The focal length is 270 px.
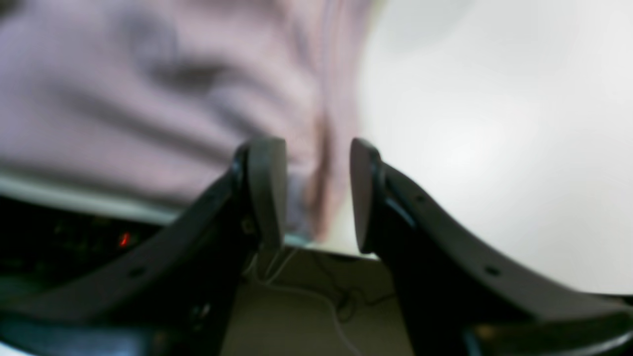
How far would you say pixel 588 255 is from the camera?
182mm

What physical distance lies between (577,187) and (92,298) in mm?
259

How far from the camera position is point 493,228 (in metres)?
0.176

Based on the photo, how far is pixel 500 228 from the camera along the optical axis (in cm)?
17.7

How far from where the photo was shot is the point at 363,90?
17.2 centimetres

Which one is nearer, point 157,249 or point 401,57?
point 157,249

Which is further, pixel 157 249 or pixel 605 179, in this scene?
pixel 605 179

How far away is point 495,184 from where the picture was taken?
17.8 centimetres

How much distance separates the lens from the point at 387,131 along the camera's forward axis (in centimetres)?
17.3

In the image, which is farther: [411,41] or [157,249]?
[411,41]

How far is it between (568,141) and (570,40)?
0.072m

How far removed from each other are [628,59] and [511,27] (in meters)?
0.098

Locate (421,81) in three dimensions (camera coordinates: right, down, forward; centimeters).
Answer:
(6.7, -6.3, 17.6)

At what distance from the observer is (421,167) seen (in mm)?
174

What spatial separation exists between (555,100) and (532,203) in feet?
0.243

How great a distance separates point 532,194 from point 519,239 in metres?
0.032

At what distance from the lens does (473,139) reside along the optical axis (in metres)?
0.178

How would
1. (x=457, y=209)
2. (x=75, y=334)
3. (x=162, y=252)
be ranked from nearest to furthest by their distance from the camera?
1. (x=75, y=334)
2. (x=162, y=252)
3. (x=457, y=209)

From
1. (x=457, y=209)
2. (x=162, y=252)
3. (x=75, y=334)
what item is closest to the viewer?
(x=75, y=334)

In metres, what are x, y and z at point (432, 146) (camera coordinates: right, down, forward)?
(0.075, -0.021, 0.175)

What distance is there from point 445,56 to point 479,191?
0.300 feet

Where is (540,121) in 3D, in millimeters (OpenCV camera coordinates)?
(152, -39, 184)

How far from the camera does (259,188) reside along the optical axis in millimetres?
86
